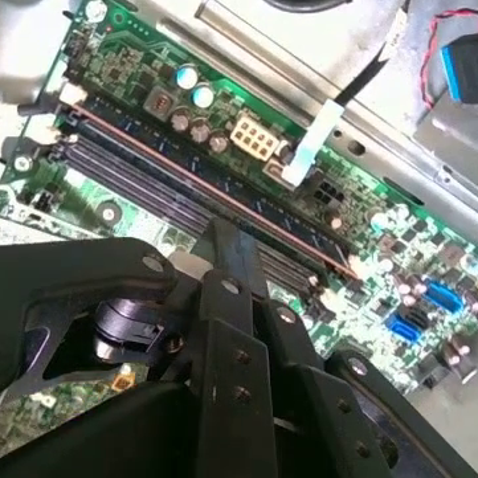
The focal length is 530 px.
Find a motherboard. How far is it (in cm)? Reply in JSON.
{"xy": [163, 147], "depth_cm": 21.0}
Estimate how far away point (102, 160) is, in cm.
22.6
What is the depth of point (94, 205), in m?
0.242
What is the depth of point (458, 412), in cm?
26.5
